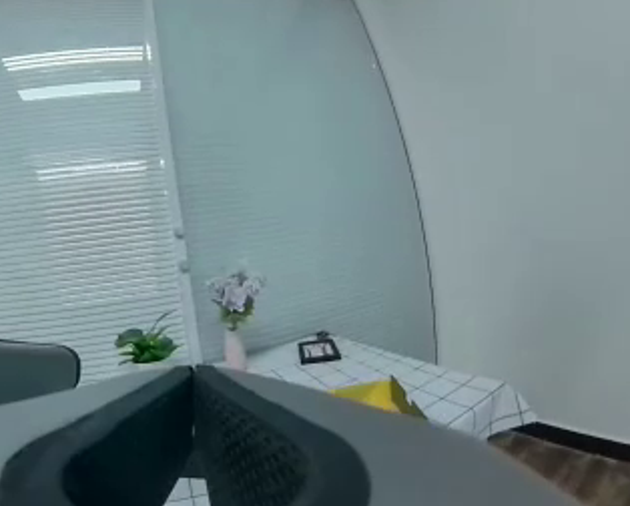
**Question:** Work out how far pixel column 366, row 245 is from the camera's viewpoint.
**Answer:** About 1.308 metres.

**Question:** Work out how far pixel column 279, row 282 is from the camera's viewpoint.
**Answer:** About 1.083 metres.

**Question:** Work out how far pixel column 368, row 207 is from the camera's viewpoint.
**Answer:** About 1.326 metres.

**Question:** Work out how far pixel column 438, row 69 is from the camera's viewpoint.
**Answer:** About 1.271 metres.

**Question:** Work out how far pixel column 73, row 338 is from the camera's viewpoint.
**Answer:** About 0.686 metres.

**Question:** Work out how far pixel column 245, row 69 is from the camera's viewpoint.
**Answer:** About 1.054 metres.

